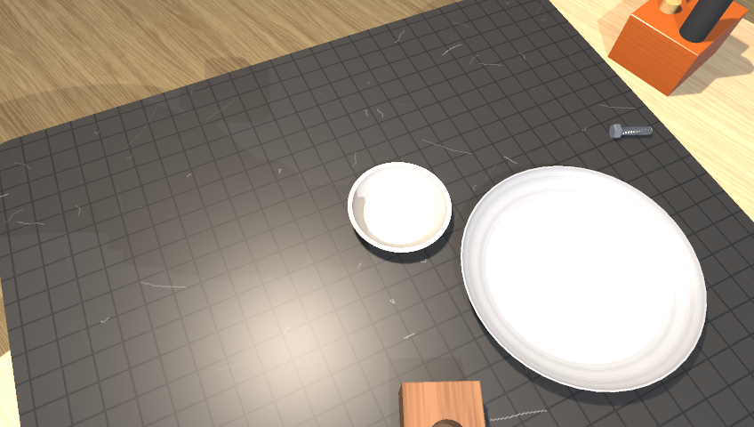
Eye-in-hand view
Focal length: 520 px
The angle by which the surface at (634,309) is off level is 0 degrees.
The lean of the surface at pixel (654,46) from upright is 0 degrees.
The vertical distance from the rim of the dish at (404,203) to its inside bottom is 10 mm.
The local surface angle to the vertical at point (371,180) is 36 degrees.
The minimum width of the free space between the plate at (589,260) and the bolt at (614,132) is 43 mm.
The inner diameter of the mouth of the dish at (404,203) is 60 mm.
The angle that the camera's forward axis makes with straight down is 29 degrees.
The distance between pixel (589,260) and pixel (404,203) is 121 mm.
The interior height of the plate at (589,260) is 11 mm.
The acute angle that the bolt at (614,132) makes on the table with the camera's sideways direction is 3 degrees.
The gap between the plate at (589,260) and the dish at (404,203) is 10 mm.
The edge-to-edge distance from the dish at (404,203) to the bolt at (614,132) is 133 mm.
